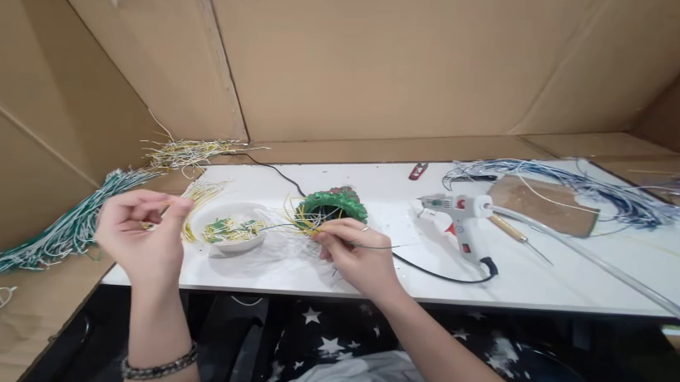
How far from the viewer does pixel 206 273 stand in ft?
1.030

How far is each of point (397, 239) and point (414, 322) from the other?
16.2 centimetres

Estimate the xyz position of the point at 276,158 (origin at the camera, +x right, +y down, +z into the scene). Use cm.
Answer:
(-16.2, -10.8, 64.9)

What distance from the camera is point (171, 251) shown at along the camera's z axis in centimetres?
21.7

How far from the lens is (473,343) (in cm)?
43.1

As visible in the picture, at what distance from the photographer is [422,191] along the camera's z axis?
1.733 ft

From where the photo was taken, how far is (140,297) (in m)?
0.199

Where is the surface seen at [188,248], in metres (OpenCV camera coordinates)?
(-0.230, 0.116, 0.356)

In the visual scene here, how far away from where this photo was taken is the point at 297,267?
13.19 inches

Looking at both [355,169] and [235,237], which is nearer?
[235,237]

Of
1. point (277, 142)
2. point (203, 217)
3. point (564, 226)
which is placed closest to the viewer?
point (203, 217)

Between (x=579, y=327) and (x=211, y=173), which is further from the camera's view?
(x=579, y=327)

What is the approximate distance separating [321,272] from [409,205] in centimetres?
23.1

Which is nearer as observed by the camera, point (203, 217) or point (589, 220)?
point (203, 217)

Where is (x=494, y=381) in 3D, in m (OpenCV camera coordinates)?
(0.140, 0.234, 0.247)

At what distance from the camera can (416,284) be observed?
0.322 meters

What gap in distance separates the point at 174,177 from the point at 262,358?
0.537 metres

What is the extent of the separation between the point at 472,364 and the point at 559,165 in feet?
1.766

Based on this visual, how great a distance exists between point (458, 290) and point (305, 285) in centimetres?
17.8

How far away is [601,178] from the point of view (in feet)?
1.834

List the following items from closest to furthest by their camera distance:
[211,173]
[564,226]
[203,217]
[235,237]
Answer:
[235,237] < [203,217] < [564,226] < [211,173]

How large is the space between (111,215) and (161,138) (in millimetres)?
665

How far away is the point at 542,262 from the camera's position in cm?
36.7
